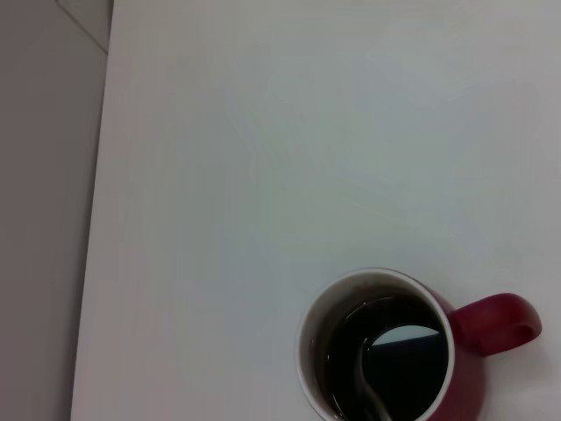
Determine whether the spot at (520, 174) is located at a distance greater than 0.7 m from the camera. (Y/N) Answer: N.
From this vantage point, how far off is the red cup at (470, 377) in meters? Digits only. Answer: 0.270
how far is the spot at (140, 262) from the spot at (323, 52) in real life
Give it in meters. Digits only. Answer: 0.236
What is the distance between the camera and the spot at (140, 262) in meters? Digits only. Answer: 0.449
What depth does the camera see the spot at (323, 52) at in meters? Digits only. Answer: 0.457
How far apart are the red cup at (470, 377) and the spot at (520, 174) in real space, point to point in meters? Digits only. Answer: 0.143
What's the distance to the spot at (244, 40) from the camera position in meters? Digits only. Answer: 0.504
